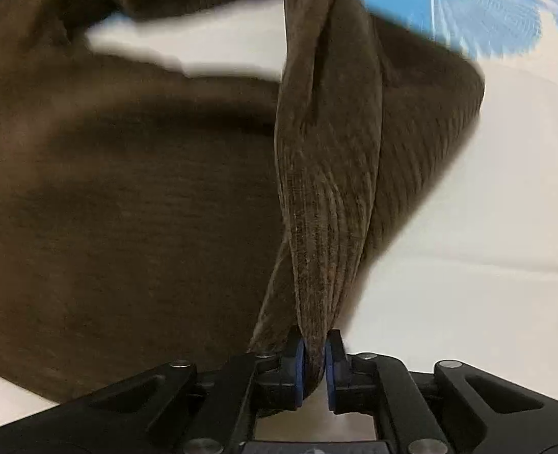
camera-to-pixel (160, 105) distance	8.3 in
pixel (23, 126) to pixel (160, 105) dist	4.4 in
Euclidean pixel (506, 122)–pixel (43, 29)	16.3 in
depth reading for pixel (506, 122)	9.6 in
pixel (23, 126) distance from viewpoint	8.6 in
